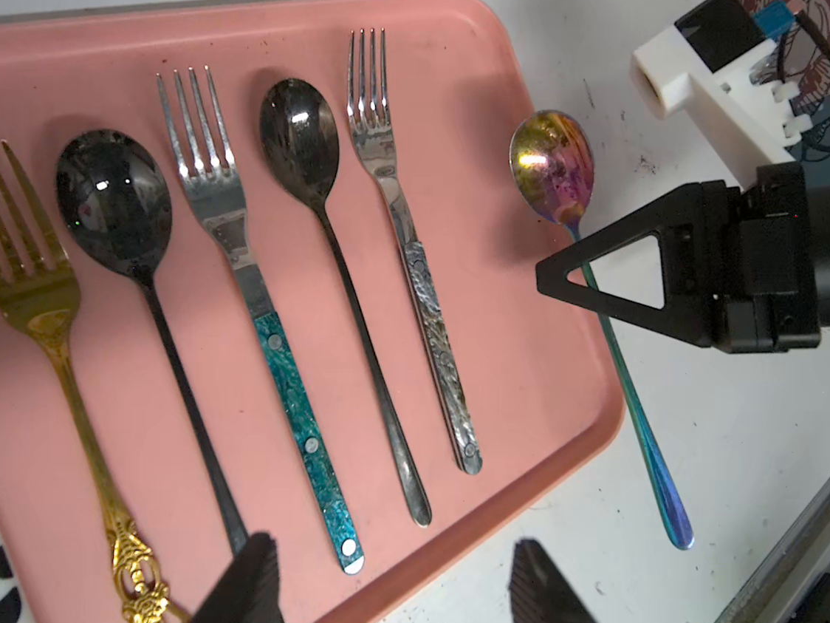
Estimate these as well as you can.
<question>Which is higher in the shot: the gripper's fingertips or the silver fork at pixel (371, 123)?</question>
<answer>In the shot, the silver fork at pixel (371, 123) appears higher than the gripper's fingertips.</answer>
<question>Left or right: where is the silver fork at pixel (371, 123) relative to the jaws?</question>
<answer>For the silver fork at pixel (371, 123), it's left.</answer>
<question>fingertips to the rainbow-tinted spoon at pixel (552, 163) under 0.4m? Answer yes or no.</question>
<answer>Yes.</answer>
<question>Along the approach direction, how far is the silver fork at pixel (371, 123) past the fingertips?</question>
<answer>Something like 21.4cm.</answer>
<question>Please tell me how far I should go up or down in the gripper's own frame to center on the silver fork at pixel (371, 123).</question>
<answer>It's 3.5cm up in the gripper's frame.</answer>
